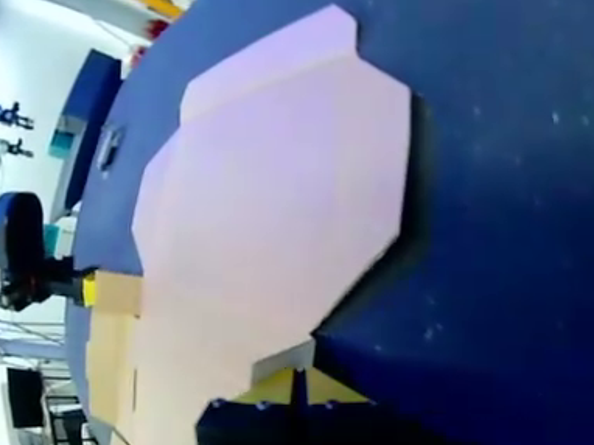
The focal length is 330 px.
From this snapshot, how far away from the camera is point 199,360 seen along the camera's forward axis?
0.181 metres

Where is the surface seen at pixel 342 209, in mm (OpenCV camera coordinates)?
(19, -5, 133)

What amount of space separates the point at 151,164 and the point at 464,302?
297mm

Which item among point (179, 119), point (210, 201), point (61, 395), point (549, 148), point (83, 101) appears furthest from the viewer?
point (61, 395)

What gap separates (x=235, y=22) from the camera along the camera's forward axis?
0.277m

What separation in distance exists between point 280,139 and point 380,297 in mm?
102

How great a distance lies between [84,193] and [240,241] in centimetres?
64.5

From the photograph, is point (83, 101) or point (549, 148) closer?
point (549, 148)

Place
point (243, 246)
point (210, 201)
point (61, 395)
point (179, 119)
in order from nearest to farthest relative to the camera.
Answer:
1. point (243, 246)
2. point (210, 201)
3. point (179, 119)
4. point (61, 395)

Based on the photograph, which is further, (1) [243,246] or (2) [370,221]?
(1) [243,246]

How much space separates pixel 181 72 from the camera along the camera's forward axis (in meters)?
0.343

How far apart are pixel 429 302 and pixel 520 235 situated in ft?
0.126

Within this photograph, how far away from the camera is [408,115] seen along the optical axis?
120 mm

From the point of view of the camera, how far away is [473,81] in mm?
107

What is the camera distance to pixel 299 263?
144mm

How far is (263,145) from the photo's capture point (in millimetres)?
184

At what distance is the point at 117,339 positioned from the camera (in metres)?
0.274

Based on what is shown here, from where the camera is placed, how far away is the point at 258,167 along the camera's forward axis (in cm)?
18.1

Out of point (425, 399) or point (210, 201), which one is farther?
point (210, 201)

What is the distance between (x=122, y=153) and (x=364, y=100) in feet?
1.397

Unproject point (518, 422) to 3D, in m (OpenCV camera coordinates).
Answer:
(0.069, 0.060, 0.069)

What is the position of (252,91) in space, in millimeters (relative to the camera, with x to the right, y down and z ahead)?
(-30, -91, 210)
